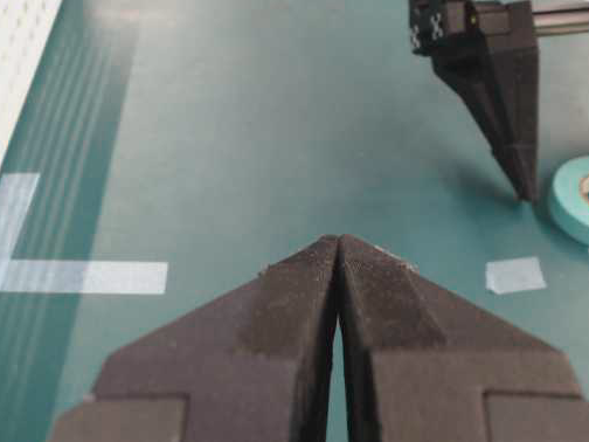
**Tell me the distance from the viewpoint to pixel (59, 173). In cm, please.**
Somewhere near 36.1 cm.

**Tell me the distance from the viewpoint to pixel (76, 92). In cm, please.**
Somewhere near 40.2 cm.

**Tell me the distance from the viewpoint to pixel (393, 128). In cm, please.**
Somewhere near 39.0 cm.

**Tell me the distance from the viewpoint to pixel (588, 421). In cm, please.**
Somewhere near 6.8 cm.

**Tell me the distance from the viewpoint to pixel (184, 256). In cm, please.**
Somewhere near 32.8 cm.

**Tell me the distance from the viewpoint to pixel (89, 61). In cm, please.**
Somewhere near 42.2 cm.

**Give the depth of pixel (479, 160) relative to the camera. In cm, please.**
Somewhere near 37.5 cm.

